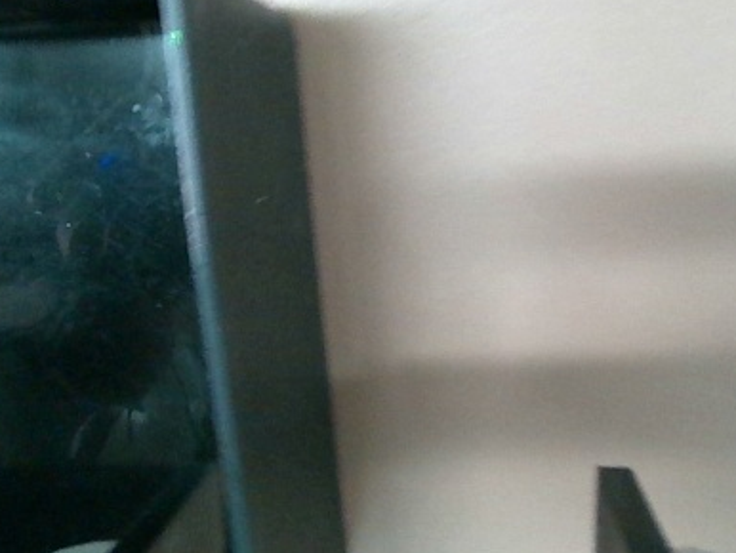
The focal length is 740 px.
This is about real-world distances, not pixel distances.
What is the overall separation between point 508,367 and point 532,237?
0.160 ft

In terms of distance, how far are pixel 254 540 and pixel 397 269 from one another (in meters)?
0.108

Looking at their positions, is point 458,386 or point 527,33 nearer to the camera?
point 527,33

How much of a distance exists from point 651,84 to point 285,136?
123mm

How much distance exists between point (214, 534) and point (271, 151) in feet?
0.377

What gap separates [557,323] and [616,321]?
0.021m

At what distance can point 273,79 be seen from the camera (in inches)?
9.18

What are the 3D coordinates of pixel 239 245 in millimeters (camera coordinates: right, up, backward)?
(-33, 8, -196)

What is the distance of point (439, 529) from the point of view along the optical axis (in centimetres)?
28.9

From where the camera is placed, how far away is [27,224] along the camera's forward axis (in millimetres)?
294

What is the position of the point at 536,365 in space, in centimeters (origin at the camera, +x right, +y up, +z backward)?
(6.1, -3.2, -26.4)

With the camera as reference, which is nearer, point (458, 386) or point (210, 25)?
point (210, 25)

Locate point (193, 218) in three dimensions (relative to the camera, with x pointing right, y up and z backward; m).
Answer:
(-0.039, 0.013, -0.173)

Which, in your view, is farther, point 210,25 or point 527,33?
point 527,33

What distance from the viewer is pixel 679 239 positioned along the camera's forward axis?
241mm

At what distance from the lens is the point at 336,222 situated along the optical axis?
0.885 ft

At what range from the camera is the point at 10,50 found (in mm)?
280

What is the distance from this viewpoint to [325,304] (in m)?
0.278

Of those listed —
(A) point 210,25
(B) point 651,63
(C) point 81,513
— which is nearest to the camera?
(A) point 210,25

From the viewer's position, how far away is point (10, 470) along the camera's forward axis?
32.2 cm

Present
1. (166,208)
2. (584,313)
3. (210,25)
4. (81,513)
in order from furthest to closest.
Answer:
(81,513)
(166,208)
(584,313)
(210,25)

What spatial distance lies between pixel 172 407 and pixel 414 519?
4.04 inches

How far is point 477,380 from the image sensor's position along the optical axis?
0.271 meters
